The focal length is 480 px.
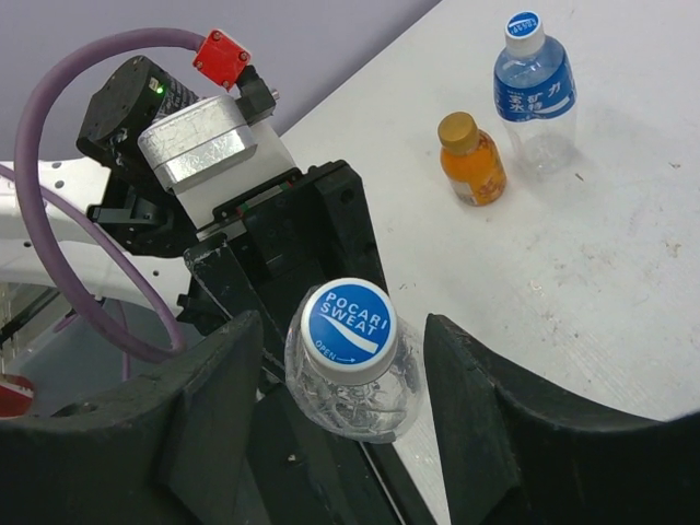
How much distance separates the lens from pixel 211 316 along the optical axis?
0.54 m

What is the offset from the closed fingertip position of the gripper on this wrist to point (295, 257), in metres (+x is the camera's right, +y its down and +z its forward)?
(-0.027, -0.021, 0.114)

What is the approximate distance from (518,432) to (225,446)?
6.7 centimetres

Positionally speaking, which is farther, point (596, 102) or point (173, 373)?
point (596, 102)

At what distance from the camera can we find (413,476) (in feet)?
1.63

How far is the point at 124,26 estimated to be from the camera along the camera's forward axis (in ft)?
1.92

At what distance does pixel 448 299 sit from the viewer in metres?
0.55

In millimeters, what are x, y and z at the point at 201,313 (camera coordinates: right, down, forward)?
(-165, 57, 528)

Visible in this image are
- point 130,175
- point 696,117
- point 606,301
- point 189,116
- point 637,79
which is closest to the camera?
point 189,116

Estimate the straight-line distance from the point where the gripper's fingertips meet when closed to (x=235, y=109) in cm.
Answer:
10.2

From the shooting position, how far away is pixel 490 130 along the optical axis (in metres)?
0.62

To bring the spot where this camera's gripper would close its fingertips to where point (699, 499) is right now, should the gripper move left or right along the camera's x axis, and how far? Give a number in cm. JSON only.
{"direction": "right", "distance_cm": 3.1}

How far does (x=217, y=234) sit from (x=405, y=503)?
0.39 metres

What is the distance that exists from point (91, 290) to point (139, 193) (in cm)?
23.3

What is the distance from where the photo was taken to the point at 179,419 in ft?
0.26

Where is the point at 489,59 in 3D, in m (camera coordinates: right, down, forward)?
(0.196, -0.286, 0.664)

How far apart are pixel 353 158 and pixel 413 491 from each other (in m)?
0.45

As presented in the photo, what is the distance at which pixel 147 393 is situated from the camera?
8.3 cm

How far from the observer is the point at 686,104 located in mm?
518

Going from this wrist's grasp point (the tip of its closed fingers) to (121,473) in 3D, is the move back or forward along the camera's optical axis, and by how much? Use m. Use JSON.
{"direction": "back", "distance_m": 0.091}

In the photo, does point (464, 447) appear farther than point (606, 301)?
No

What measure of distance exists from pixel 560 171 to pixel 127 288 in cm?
50.0

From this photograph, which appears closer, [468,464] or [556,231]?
[468,464]

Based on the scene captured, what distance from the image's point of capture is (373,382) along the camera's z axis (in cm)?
16.3

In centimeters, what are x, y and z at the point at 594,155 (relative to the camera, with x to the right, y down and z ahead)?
(28.2, -12.3, 54.3)

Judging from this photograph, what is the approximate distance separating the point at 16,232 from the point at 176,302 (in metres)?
0.17

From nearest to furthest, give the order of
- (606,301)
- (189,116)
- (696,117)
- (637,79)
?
(189,116)
(606,301)
(696,117)
(637,79)
